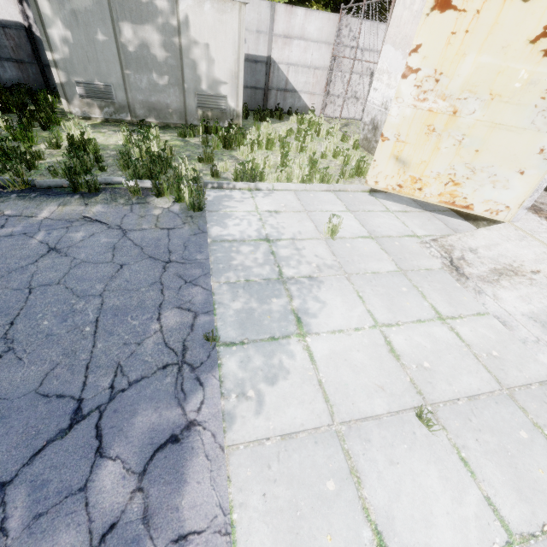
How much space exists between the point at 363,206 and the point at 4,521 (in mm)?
6552

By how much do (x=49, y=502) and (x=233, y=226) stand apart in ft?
12.8

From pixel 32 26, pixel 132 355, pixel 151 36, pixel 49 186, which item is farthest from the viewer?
pixel 32 26

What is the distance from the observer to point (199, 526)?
6.11 ft

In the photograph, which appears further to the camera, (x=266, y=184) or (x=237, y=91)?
(x=237, y=91)

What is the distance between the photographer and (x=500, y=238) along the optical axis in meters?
5.04

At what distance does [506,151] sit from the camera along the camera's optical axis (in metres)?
4.72

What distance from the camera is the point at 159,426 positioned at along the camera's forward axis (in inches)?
90.4

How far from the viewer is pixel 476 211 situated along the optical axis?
540 cm

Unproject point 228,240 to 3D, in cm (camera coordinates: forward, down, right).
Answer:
(450, -54, -74)

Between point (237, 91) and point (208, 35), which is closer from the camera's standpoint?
point (208, 35)

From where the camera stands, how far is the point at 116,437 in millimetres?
2201

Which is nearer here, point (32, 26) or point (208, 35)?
point (208, 35)

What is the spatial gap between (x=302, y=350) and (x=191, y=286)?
5.46 feet

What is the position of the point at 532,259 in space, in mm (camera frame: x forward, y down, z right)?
(4574, -236, 4324)

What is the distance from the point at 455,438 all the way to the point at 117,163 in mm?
7701

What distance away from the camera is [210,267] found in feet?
12.9

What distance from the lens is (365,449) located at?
7.68 ft

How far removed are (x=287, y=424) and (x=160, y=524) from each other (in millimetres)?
1120

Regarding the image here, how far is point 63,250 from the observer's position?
3834 millimetres

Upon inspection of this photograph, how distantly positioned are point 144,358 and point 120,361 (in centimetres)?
22

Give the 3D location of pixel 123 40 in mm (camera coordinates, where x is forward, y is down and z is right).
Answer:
(7680, -6540, -4212)

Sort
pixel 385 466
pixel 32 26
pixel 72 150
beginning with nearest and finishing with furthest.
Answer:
pixel 385 466, pixel 72 150, pixel 32 26
